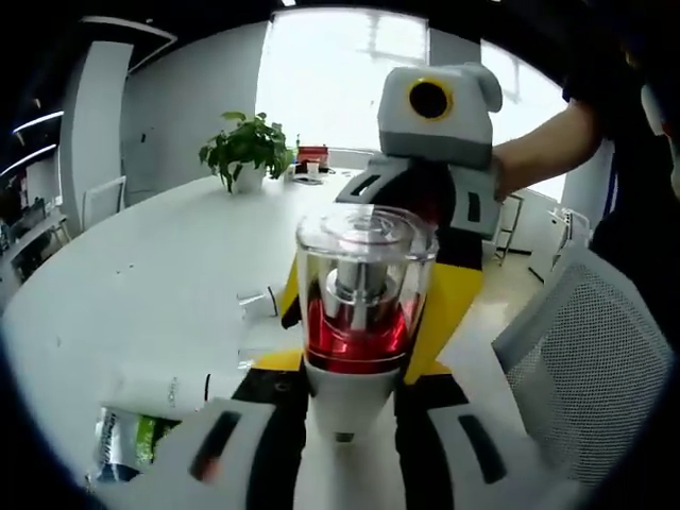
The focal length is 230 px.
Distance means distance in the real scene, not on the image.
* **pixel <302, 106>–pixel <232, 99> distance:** 81.4 cm
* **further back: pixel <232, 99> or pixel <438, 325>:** Pixel <232, 99>
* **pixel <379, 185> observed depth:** 12.7 cm
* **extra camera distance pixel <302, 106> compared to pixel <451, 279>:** 183.3 cm
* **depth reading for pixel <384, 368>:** 6.9 cm
